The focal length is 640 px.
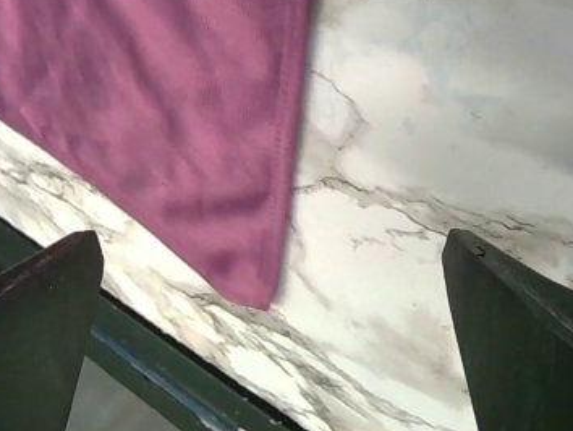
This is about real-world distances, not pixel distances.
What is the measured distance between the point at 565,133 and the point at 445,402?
14.2 cm

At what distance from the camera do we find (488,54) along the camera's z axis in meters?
0.149

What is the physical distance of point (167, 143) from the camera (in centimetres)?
26.2

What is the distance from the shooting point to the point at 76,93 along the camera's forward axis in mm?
284

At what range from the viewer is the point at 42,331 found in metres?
0.120

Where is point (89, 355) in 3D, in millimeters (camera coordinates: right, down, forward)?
(-167, 118, 551)

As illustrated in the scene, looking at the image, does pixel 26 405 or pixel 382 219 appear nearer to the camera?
pixel 26 405

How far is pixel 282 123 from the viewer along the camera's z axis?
8.27 inches

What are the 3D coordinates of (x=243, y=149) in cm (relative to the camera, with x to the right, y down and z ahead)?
(-1.6, -2.4, 23.3)

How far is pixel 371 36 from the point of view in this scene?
0.167 m

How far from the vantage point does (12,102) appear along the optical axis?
0.333 meters

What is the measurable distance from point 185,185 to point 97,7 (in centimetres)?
8.1

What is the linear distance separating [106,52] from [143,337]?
0.253 m

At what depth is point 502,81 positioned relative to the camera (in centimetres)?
15.2

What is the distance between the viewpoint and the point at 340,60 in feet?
0.587

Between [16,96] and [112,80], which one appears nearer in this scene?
[112,80]

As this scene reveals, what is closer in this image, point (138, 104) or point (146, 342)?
point (138, 104)

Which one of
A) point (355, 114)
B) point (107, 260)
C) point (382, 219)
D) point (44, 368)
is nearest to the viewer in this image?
point (44, 368)

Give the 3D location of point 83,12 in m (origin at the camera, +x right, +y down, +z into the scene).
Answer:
(-0.079, -0.079, 0.241)

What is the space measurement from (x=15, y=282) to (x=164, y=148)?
0.519 ft

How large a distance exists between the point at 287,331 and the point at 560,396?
0.221m

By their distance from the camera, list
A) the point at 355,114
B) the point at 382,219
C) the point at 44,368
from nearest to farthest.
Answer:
the point at 44,368 < the point at 355,114 < the point at 382,219

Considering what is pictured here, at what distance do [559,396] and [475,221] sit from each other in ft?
0.336
